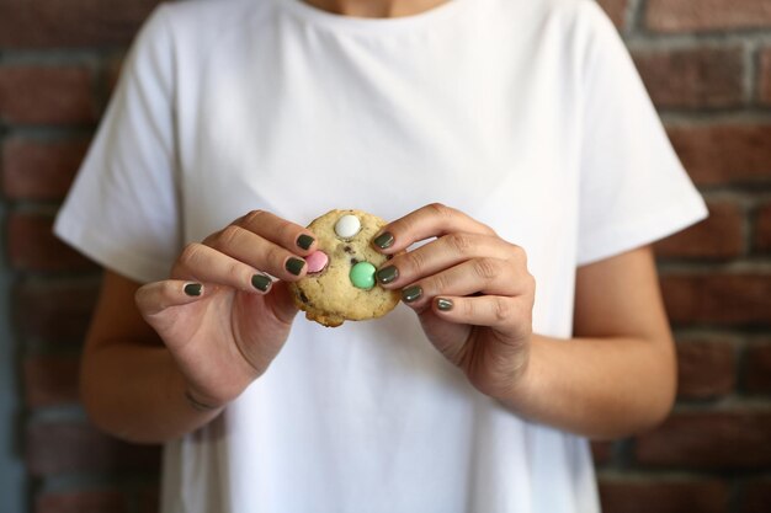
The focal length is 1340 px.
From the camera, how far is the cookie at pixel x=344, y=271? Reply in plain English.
Approximately 791 millimetres.

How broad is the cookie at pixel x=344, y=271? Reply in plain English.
Looks like 68 millimetres.

